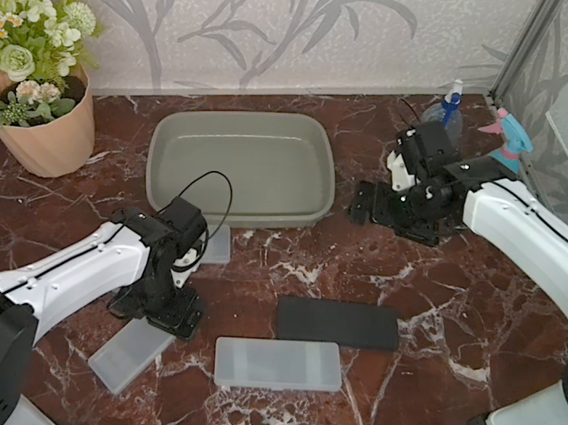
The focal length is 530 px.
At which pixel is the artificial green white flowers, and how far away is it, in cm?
(33, 40), 91.9 cm
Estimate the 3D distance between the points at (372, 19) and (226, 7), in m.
0.309
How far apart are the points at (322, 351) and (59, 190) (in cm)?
58.1
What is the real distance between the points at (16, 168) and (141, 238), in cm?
58.2
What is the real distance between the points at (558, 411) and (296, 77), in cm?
84.5
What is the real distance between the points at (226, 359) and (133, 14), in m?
0.691
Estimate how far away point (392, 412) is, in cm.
81.0
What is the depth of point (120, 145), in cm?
114.6
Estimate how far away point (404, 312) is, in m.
0.906
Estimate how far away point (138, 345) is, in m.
0.854
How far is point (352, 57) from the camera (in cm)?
121.6
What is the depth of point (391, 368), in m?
0.846
